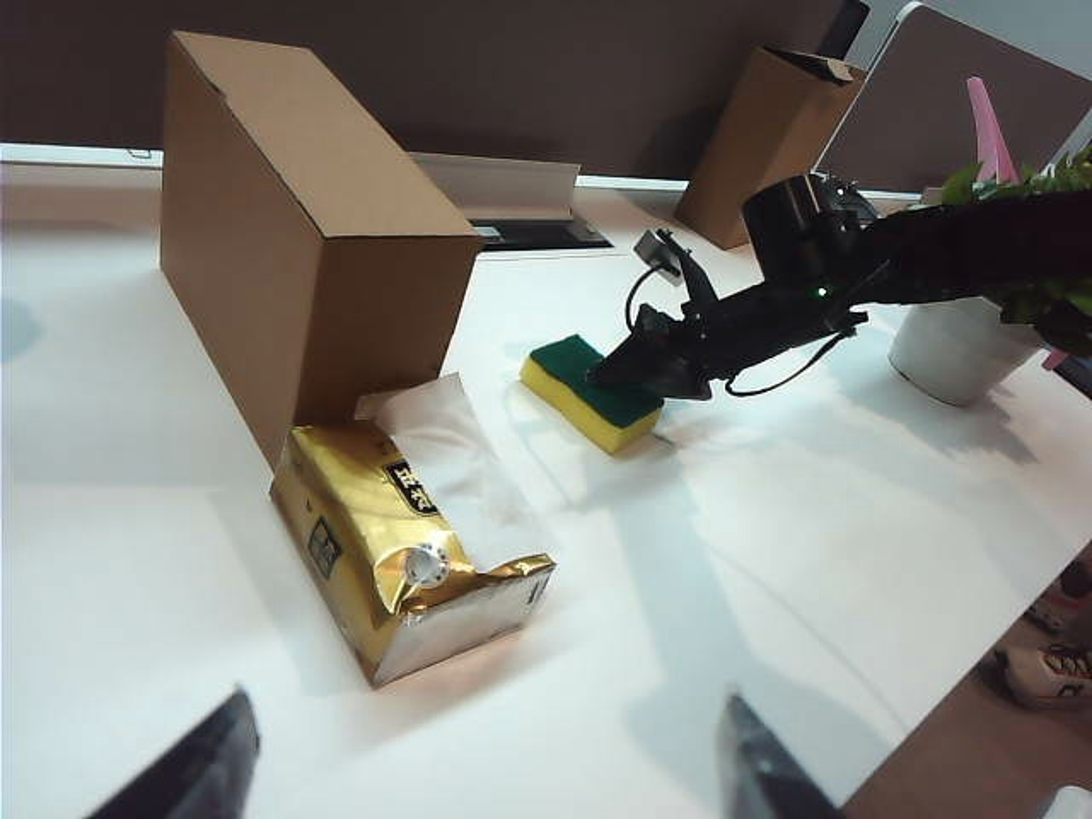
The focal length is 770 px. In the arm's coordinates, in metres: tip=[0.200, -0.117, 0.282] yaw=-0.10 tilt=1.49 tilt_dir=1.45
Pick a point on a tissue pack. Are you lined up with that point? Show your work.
Tissue pack: pixel (401, 555)
Spot straight below the gripper: below the image
Gap right in the image: about -0.013 m
Gap up in the image: about 0.217 m
Image right, in the arm's axes = (cos(yaw), sin(yaw)) = (cos(-0.10), sin(-0.10)) = (0.995, -0.100)
Image up, in the arm's axes = (-sin(yaw), cos(yaw)) = (0.100, 0.995)
Move = gap right * image right + gap up * image up = -0.013 * (0.995, -0.100) + 0.217 * (0.100, 0.995) = (0.009, 0.217) m
Target = tip + move = (0.200, -0.117) + (0.009, 0.217) = (0.209, 0.100) m
Length of the move = sqrt(0.009^2 + 0.217^2) = 0.217 m
Lined up (within 0.02 m)? 0.217 >= 0.02, so no
